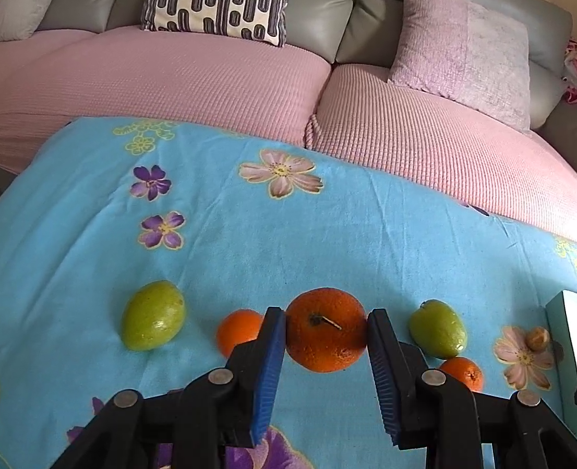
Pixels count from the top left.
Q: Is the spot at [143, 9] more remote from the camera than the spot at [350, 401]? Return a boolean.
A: true
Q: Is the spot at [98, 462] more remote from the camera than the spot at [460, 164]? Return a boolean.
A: false
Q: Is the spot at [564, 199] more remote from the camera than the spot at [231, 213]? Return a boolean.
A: true
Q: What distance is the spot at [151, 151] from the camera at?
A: about 32.0 cm
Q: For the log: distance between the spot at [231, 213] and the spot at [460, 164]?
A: about 36.7 cm
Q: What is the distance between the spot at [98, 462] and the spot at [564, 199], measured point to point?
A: about 71.1 cm
